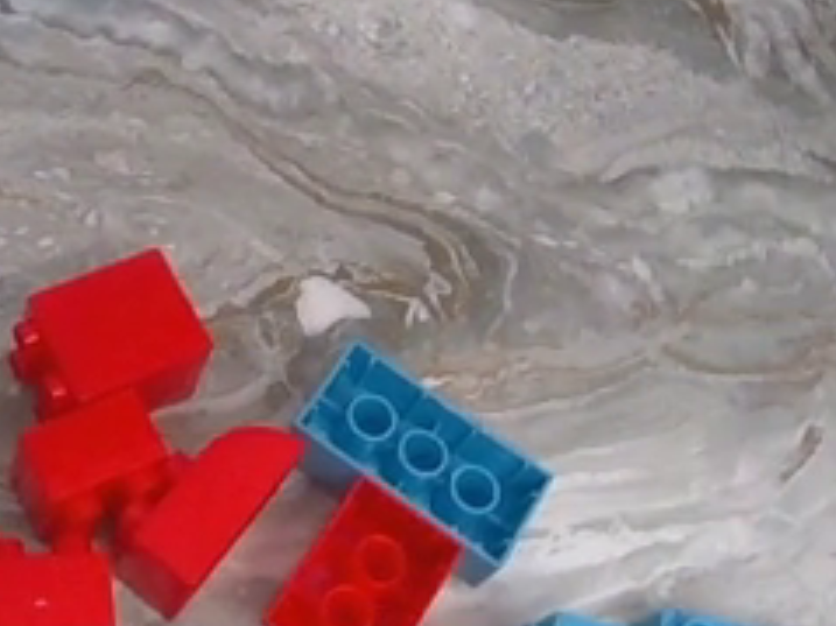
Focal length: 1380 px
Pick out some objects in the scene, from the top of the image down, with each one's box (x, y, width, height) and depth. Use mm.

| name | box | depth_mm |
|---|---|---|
| red toy brick | [10, 248, 203, 168] | 348 |
| red toy brick | [14, 392, 164, 154] | 327 |
| red toy brick | [119, 427, 185, 192] | 323 |

